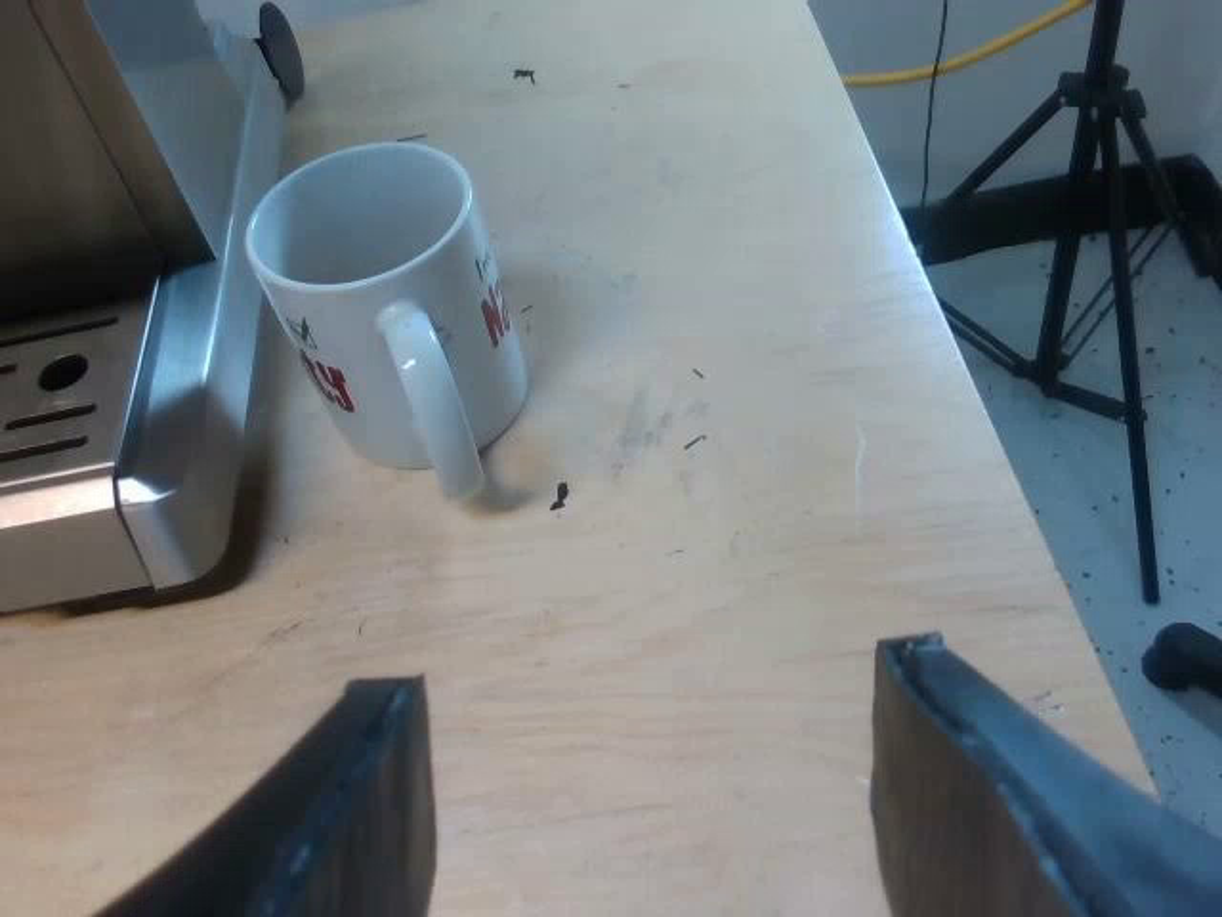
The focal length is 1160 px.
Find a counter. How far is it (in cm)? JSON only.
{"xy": [764, 535], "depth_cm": 41.8}
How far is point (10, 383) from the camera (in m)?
0.440
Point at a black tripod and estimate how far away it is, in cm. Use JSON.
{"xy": [1102, 96], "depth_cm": 109.7}
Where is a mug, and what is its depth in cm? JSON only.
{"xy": [382, 306], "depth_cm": 39.6}
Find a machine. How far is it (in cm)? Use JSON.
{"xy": [115, 459], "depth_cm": 40.4}
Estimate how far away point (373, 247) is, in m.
0.457
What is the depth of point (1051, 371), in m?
1.379
